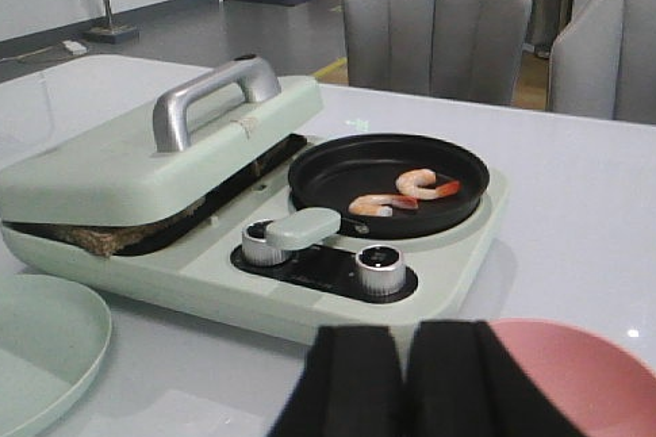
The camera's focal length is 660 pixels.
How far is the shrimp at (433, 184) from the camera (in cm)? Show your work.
Physical size: about 5.2 cm
Endpoints: (396, 184), (459, 184)
Size in pixels = 459 - 396 = 63 px
Depth = focal length * physical size / size in pixels = 660 * 5.2 / 63 = 54.5 cm
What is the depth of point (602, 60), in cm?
125.4
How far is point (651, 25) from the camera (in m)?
1.249
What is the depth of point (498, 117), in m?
0.889
